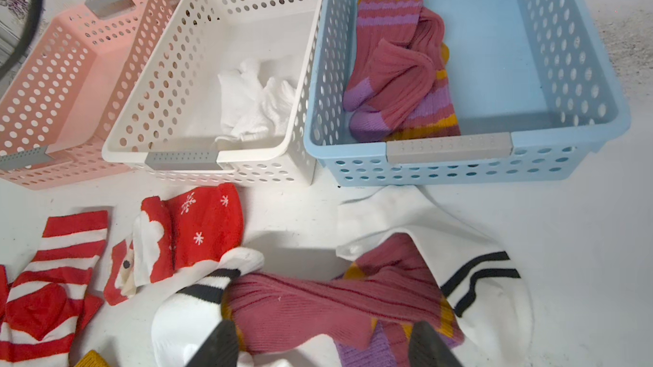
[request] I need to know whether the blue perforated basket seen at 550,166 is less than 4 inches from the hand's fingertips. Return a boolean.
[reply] False
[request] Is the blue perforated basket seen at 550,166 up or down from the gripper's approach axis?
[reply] Down
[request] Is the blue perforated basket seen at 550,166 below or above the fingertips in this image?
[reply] Above
